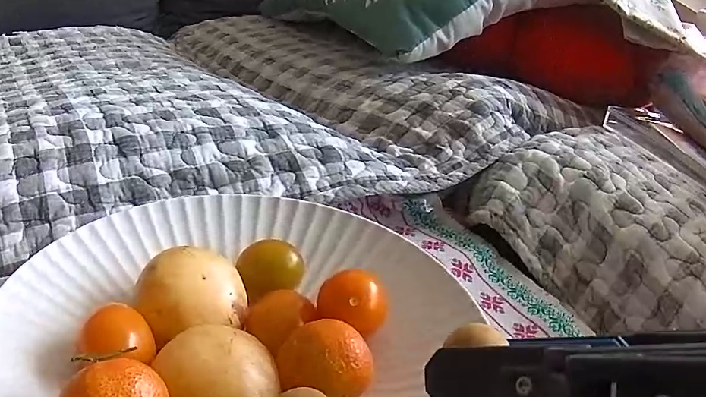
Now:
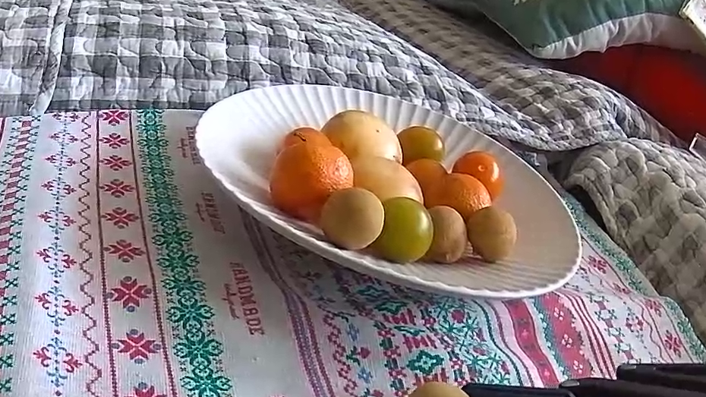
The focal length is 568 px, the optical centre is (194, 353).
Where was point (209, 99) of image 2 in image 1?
[8, 261]
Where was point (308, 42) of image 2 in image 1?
[117, 143]
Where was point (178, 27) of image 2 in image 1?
out of view
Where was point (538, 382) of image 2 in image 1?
out of view
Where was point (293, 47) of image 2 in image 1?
[98, 156]
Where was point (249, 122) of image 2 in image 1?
[43, 303]
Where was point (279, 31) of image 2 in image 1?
[79, 138]
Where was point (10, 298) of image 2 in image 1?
out of view
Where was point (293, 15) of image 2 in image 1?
[100, 104]
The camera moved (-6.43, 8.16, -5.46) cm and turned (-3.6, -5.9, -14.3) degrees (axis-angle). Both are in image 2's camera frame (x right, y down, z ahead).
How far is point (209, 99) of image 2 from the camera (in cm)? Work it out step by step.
Same point in image 1: (8, 261)
Lens distortion: too large to triangulate
Estimated depth ≈ 35.5 cm
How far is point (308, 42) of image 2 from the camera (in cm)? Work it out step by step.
Same point in image 1: (117, 143)
Lens distortion: too large to triangulate
Estimated depth ≈ 37.2 cm
